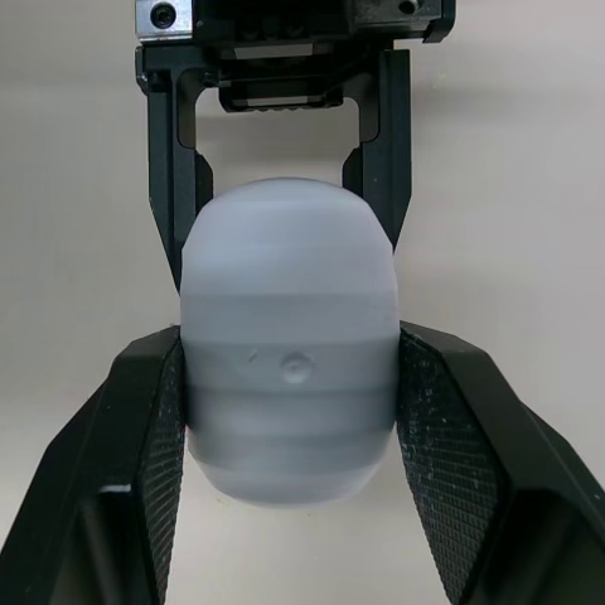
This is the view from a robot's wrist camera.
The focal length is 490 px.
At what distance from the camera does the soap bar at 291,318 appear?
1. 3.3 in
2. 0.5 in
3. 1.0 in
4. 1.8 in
1
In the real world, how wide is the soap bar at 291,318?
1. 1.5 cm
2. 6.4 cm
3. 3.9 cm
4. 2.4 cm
3
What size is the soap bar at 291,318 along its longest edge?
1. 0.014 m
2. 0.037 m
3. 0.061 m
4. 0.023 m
3
